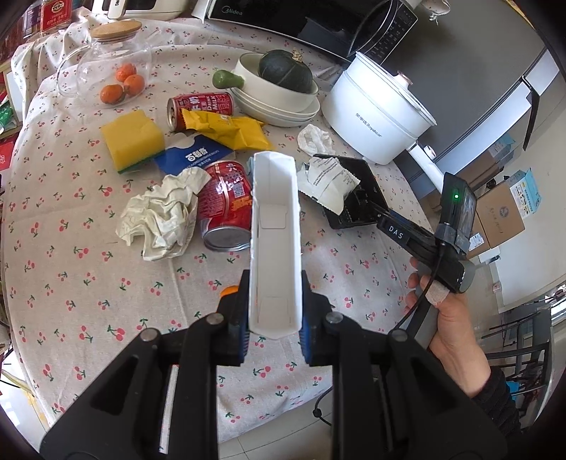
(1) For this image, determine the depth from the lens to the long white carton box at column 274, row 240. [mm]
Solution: Depth: 103 millimeters.
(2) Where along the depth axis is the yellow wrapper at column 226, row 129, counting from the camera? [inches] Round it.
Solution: Approximately 9 inches.
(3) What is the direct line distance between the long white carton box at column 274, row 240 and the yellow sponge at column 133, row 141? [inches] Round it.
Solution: 7 inches
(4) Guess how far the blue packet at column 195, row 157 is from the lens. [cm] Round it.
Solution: Somewhere near 22 centimeters.
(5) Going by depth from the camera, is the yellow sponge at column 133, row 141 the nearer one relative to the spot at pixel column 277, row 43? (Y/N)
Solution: Y
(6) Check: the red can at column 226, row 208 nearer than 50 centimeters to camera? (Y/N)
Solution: Y
